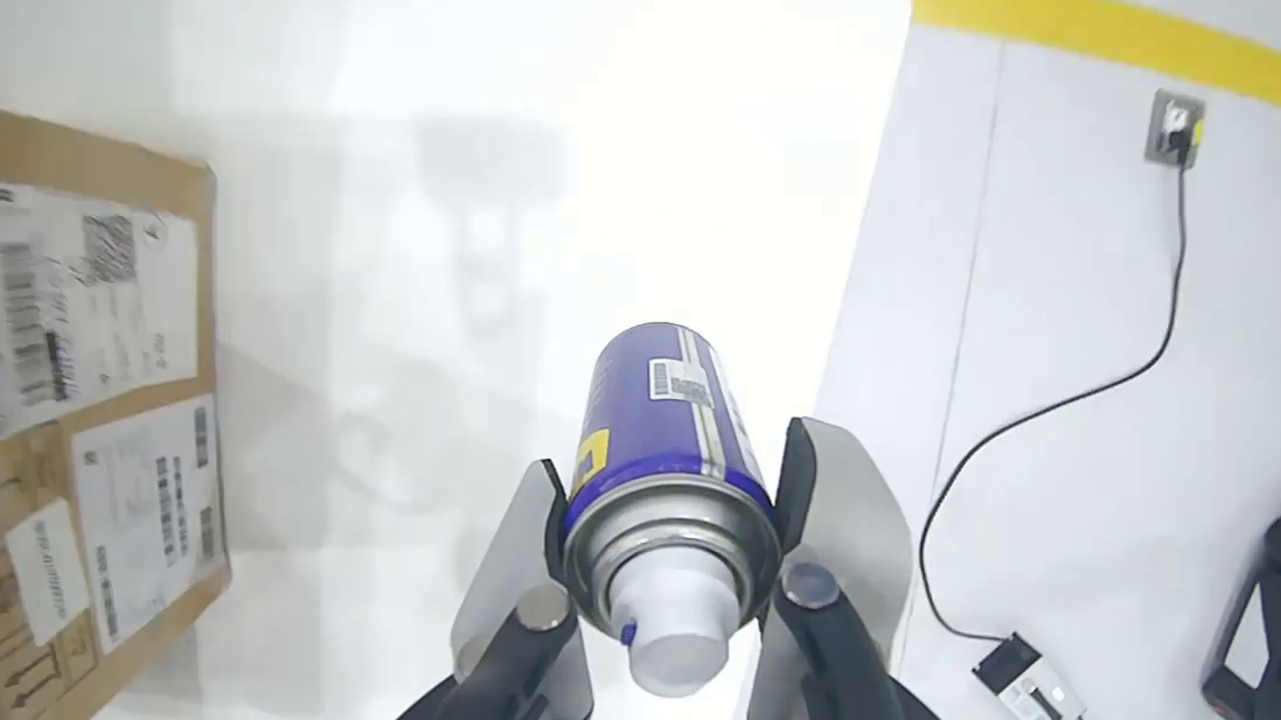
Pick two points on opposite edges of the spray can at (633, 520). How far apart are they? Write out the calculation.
True size ≈ 3.8 cm
Edge pixels: (564, 545), (760, 475)
Size in pixels = √((760 − 564)² + (545 − 475)²) = 208 px
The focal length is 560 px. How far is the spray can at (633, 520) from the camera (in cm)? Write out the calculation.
Distance = focal length × true size / size in pixels = 560 × 3.8 / 208 = 10.2 cm
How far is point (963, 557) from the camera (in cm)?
106.2
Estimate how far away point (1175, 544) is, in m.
1.143
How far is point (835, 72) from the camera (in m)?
0.293
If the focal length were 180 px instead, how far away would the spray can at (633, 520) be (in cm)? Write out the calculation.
Distance = focal length × true size / size in pixels = 180 × 3.8 / 208 = 3.3 cm
